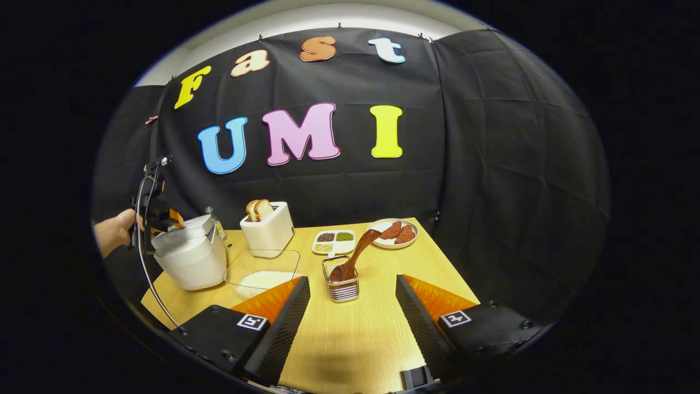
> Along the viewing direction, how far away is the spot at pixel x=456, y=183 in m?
0.829 meters
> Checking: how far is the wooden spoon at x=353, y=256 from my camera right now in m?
0.382 meters
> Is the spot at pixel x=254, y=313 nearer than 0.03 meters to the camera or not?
no
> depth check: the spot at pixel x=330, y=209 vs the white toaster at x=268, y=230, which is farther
the spot at pixel x=330, y=209
